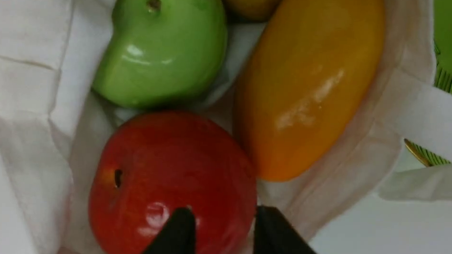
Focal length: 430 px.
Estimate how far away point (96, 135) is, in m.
0.21
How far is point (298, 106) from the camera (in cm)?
20.0
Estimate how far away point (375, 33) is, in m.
0.20
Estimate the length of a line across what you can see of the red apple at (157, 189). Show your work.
Real size ≈ 7.3 cm
Edge pixels: (93, 183), (256, 199)
Apparent size = √((256 - 93)² + (199 - 183)²) = 164 px
